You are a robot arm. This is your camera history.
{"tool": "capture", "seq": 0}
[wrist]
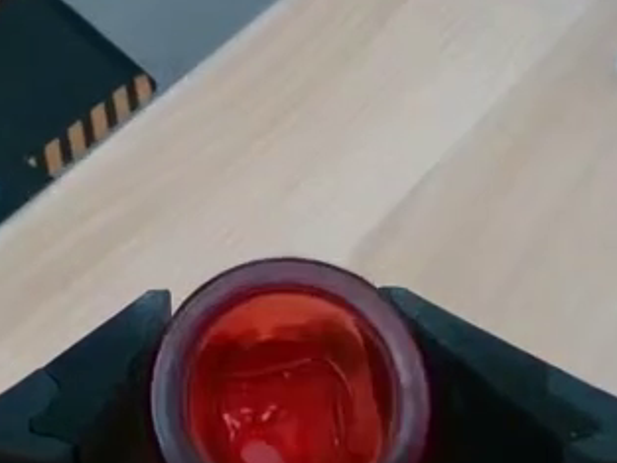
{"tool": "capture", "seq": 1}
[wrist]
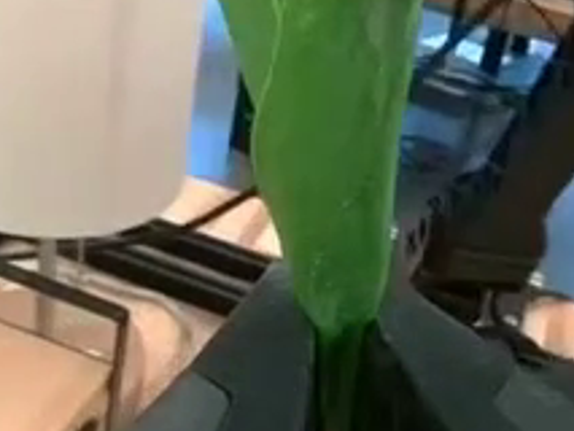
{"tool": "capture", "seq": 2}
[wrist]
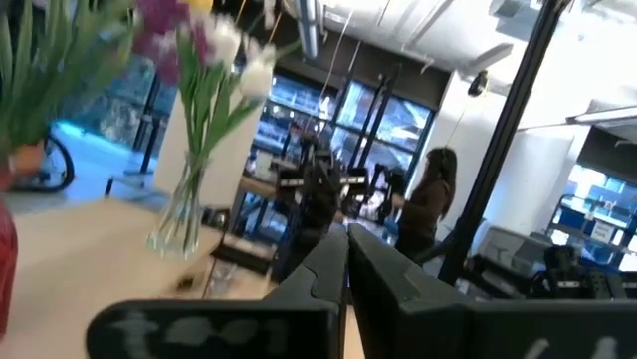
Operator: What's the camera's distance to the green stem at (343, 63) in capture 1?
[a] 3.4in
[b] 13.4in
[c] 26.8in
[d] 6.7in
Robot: [a]
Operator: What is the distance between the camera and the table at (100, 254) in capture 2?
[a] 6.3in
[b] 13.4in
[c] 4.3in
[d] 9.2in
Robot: [b]
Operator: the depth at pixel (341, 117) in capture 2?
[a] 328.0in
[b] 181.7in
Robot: [b]
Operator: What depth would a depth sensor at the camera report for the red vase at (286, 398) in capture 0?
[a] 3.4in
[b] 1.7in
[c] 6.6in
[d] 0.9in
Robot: [a]
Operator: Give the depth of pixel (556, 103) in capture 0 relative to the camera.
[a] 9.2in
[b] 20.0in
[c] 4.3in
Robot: [a]
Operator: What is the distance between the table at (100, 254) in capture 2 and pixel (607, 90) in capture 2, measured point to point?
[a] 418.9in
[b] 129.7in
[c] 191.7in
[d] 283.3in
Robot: [c]
